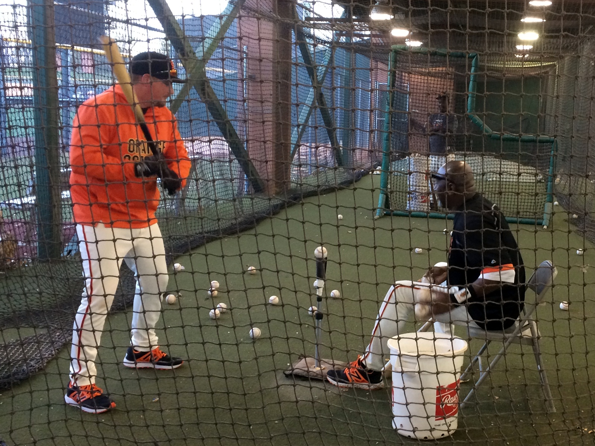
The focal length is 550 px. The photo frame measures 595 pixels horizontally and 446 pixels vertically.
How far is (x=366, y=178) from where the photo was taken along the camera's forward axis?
1116cm

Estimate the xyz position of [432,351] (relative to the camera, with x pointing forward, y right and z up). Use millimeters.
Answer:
(2311, 565, -539)

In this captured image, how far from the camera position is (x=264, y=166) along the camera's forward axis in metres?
7.34

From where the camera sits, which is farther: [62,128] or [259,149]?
[259,149]

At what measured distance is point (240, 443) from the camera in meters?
2.29

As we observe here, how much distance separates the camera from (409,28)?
6.75 ft

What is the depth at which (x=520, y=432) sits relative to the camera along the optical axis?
2.34m

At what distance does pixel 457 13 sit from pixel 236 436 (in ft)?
27.4

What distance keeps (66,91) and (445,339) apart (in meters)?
3.46

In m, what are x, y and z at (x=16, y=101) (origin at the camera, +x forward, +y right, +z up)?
(2.61, -1.33, 0.58)

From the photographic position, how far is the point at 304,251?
17.8ft

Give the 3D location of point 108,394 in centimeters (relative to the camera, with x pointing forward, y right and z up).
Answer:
(243, -83, -76)

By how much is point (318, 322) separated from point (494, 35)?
25.2 ft

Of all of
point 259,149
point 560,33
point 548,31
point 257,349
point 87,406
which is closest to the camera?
point 560,33

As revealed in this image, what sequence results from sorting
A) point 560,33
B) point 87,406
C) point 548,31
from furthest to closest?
point 548,31 → point 87,406 → point 560,33

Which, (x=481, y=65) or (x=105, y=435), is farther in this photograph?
(x=481, y=65)

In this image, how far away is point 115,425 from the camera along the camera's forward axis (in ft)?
7.48

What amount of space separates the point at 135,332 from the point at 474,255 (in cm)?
173

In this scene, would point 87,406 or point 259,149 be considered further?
point 259,149

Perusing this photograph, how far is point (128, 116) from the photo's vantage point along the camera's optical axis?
2.43 metres

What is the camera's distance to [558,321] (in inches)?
142

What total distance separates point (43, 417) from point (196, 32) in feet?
14.7

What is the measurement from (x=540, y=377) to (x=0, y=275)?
3.72 meters
